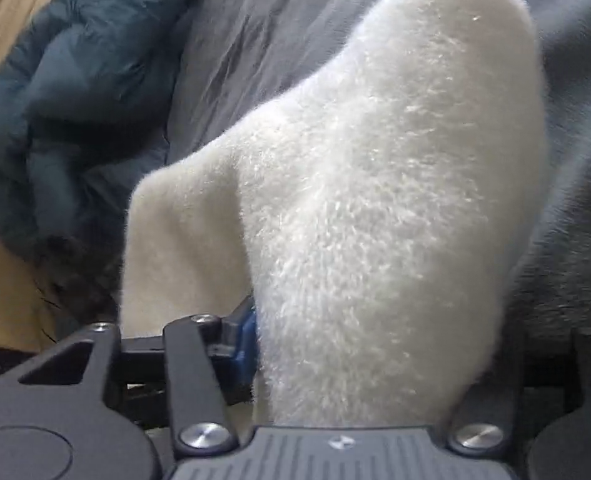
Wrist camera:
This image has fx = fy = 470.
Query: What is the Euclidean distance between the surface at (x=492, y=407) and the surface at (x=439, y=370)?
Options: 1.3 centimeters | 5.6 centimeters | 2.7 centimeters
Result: 1.3 centimeters
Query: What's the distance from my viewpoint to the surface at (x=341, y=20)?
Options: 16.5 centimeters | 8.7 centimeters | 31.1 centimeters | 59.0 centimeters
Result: 31.1 centimeters
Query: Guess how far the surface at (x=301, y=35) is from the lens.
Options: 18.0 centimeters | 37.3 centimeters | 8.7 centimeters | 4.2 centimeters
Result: 37.3 centimeters
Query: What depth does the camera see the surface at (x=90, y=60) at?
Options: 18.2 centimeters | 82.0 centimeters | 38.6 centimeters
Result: 82.0 centimeters
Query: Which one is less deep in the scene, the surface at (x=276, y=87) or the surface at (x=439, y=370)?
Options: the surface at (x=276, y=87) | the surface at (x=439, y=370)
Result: the surface at (x=439, y=370)
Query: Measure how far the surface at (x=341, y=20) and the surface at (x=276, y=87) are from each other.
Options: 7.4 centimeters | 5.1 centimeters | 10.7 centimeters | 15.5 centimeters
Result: 10.7 centimeters
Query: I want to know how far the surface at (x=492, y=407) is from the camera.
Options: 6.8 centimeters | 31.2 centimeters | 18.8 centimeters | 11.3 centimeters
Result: 6.8 centimeters
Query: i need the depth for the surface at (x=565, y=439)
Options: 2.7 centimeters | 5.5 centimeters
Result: 5.5 centimeters
